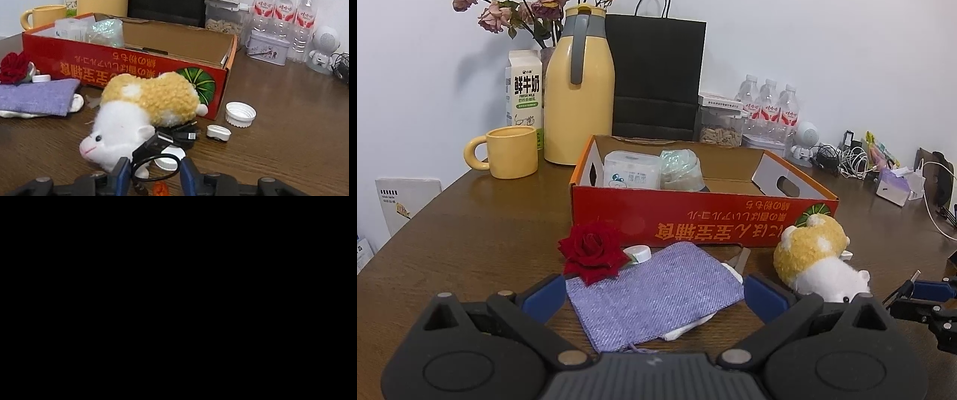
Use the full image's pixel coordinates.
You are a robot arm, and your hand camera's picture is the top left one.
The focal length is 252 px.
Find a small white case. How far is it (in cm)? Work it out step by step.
Pixel: (218, 133)
Edge pixels: (206, 129), (230, 136)
Size in the image = √((230 - 206)² + (136 - 129)²) = 25 px
Real size ≈ 2.7 cm
Depth = focal length · real size / size in the image = 252 · 2.7 / 25 = 27.2 cm
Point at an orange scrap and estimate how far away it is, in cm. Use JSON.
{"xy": [160, 192], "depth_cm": 19.5}
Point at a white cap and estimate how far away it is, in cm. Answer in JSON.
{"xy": [240, 115], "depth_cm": 31.0}
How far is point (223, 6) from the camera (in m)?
0.572
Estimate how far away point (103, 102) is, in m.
0.252
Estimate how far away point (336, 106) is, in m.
0.398
